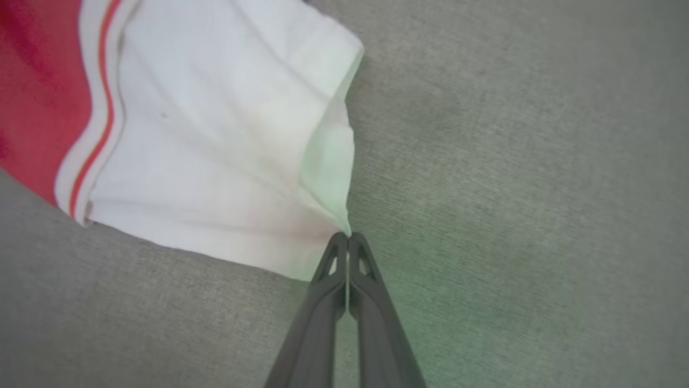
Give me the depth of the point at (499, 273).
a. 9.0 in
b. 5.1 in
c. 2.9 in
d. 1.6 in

b.

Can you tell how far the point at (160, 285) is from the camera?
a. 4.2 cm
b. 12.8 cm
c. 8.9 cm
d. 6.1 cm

b.

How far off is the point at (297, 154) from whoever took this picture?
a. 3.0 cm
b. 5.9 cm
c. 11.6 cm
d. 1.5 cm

c.

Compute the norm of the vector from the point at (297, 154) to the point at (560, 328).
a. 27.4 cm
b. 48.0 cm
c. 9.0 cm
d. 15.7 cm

d.

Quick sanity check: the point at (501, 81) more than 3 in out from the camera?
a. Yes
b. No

a.

